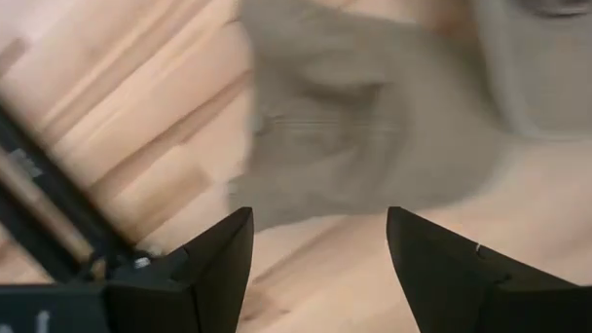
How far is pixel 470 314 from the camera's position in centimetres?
6.4

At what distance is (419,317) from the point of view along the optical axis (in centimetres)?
8.5

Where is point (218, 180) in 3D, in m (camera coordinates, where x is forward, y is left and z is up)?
(0.281, 0.069, -0.013)

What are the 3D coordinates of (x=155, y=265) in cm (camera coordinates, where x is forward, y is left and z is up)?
(6.5, 2.9, -2.1)

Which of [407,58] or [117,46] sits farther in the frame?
[117,46]

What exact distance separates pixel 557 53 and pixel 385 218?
17.1 cm

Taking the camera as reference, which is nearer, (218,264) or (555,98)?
(218,264)

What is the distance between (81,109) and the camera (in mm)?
276

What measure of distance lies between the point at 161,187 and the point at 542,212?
0.34m

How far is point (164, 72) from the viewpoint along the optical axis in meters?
0.27

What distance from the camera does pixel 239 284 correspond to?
0.09m

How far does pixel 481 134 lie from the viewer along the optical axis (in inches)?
8.54

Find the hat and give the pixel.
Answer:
(370, 127)

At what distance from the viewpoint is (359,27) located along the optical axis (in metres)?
0.25

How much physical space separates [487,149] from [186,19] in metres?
0.25

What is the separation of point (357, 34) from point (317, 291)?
23.0 cm

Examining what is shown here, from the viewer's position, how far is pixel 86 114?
0.28 metres

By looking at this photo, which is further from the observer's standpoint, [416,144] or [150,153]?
[150,153]
